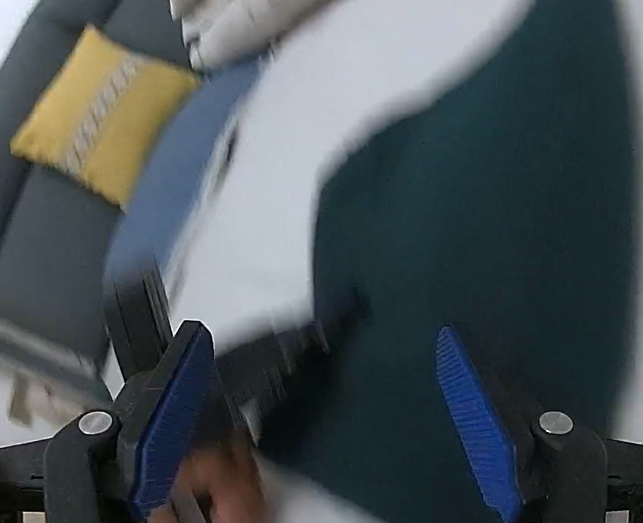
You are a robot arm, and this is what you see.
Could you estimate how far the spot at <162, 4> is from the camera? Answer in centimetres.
134.0cm.
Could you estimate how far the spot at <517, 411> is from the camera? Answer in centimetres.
8.1cm.
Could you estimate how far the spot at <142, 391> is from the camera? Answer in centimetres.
8.5cm.
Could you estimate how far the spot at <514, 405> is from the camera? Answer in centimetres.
8.3cm.
